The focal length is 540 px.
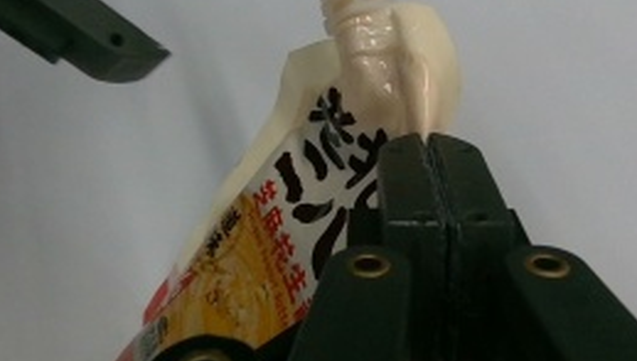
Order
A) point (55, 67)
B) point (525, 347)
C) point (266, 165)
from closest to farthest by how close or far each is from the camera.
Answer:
point (525, 347), point (266, 165), point (55, 67)

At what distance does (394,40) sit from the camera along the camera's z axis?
97 mm

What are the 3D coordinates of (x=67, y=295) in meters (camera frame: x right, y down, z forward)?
(-0.092, 0.043, 0.213)

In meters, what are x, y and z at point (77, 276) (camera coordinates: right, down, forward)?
(-0.090, 0.036, 0.216)

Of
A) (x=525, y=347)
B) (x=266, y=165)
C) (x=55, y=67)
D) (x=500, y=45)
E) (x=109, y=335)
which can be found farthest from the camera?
(x=500, y=45)

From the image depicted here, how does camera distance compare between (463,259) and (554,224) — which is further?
(554,224)

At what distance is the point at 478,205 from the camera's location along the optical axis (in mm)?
78

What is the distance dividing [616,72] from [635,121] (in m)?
0.04

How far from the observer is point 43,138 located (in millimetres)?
242

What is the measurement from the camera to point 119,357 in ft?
0.67

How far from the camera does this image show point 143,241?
0.738 ft

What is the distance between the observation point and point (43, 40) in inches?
5.25

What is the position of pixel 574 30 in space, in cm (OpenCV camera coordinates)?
(15.9, -9.3, 31.0)

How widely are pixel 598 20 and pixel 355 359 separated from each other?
1.107 feet

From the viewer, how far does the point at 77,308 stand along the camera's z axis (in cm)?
21.1

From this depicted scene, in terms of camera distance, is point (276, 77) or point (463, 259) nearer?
point (463, 259)

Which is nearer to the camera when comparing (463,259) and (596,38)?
(463,259)

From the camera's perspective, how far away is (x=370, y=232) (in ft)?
0.28

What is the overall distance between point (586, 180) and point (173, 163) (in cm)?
20.0

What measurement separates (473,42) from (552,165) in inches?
3.37

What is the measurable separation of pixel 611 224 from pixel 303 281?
19.6cm

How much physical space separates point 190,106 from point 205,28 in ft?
0.17

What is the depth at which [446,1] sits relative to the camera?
31.0cm
